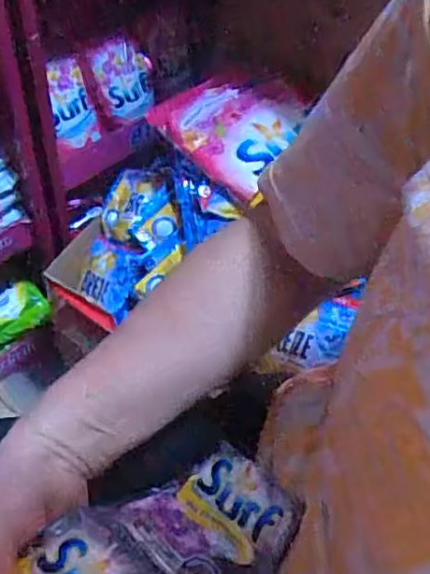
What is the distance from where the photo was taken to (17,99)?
64.2cm

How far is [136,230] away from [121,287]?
0.066 meters

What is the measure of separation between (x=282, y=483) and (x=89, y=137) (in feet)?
1.694

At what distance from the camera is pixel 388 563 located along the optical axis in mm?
210

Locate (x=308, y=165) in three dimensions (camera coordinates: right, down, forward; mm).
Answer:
(50, -65, 323)

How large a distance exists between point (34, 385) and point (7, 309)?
116 mm

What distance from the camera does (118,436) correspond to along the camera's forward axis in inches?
14.65

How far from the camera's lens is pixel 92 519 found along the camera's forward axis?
1.148 feet

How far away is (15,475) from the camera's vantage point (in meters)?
0.343

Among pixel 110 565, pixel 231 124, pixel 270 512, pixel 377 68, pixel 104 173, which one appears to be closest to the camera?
pixel 377 68

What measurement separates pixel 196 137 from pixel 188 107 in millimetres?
41

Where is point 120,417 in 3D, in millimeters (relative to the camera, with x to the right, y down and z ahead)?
(-58, 79, 369)

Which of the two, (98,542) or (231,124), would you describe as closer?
(98,542)

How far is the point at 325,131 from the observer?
0.310m

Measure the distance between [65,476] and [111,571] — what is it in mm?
63

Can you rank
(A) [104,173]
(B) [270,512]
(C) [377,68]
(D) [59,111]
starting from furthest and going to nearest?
1. (A) [104,173]
2. (D) [59,111]
3. (B) [270,512]
4. (C) [377,68]

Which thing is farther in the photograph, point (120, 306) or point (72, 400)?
point (120, 306)

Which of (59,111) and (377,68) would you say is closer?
(377,68)

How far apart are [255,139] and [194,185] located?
0.079 metres

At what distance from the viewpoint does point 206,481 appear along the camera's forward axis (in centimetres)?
39.5

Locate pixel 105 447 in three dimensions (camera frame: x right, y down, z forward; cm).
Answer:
(-6.7, 9.7, 37.1)

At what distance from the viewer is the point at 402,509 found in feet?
0.672

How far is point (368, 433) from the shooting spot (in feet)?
0.728
